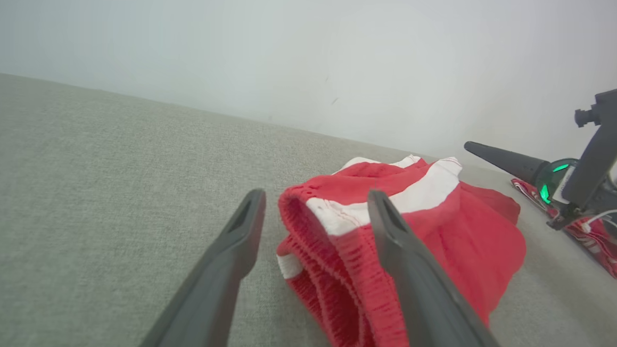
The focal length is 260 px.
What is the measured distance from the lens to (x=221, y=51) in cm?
44.6

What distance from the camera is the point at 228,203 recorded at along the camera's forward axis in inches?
7.48

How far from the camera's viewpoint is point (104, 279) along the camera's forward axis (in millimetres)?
124

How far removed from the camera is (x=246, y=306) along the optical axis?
13.6cm

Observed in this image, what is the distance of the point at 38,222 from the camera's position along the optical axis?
0.135 meters

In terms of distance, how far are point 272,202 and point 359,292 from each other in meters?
0.114

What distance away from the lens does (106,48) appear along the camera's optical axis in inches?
15.85

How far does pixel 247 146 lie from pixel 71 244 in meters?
0.164

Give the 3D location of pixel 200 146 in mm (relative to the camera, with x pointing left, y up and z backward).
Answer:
(99, 25, -239)

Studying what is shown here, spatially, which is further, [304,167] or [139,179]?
[304,167]

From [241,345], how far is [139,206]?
109 mm

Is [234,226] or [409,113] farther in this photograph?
[409,113]

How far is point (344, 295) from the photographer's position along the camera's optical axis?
0.125 m

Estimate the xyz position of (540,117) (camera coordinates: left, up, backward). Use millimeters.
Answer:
(-638, 154, -699)

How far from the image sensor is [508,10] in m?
0.506

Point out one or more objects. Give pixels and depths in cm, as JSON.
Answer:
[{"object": "waistband", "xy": [317, 216], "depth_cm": 11.9}]

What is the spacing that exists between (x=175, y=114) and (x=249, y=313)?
0.225 metres

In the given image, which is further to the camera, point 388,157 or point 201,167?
point 388,157
